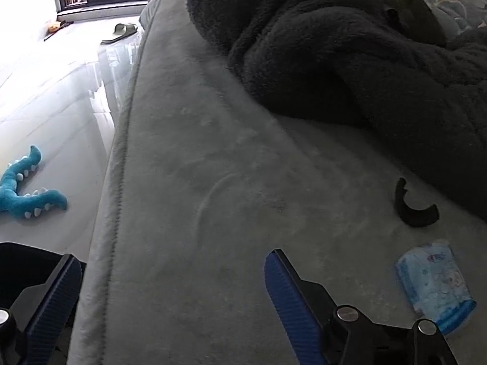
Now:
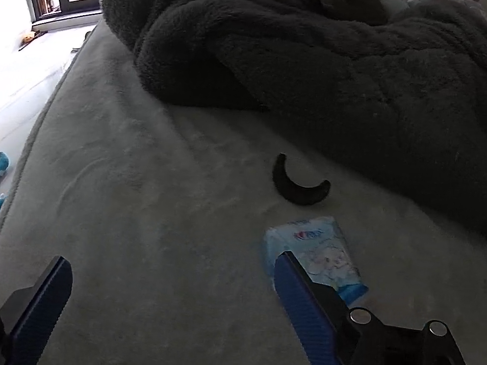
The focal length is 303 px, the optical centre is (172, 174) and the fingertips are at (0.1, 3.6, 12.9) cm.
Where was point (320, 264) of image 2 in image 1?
[447, 284]
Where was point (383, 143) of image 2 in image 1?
[473, 170]
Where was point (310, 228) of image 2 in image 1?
[434, 251]
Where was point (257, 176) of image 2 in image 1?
[376, 197]
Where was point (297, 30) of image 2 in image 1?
[408, 55]
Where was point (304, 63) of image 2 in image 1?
[418, 90]
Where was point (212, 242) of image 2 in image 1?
[360, 267]
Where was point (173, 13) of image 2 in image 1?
[298, 19]
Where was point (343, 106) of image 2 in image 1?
[446, 135]
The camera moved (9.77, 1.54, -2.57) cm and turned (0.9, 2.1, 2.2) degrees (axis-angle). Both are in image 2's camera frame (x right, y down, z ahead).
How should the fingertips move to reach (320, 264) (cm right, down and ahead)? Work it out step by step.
Match in image 1: (447, 284)
Lens distortion: too large to triangulate
Depth: about 16.3 cm
Right of the camera: about 9.0 cm
Down from the camera: about 5.5 cm
Offset = (right, down, depth) - fingertips = (9.0, 5.5, 16.3) - (0.1, 3.6, 12.9) = (8.9, 1.9, 3.4) cm
Would closing now pinch that exact spot? no
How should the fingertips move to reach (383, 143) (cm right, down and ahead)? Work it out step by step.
Match in image 1: (473, 170)
Lens distortion: too large to triangulate
Depth: about 21.5 cm
Right of the camera: about 18.3 cm
Down from the camera: about -2.7 cm
Offset = (right, down, depth) - fingertips = (18.3, -2.7, 21.5) - (0.1, 3.6, 12.9) = (18.2, -6.3, 8.6) cm
Would closing now pinch that exact spot? no
